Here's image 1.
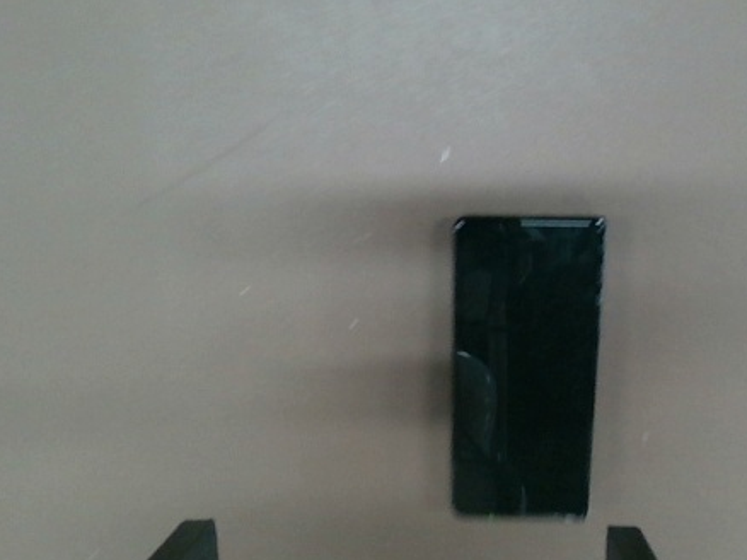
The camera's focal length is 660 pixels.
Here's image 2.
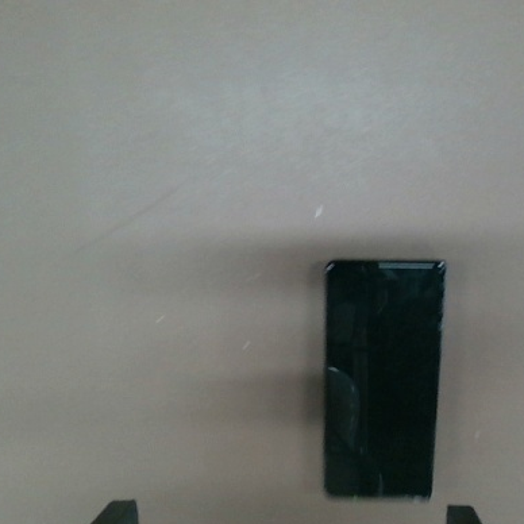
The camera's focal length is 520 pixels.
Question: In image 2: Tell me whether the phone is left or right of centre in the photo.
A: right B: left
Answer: A

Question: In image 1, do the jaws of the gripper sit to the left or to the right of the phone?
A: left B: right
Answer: A

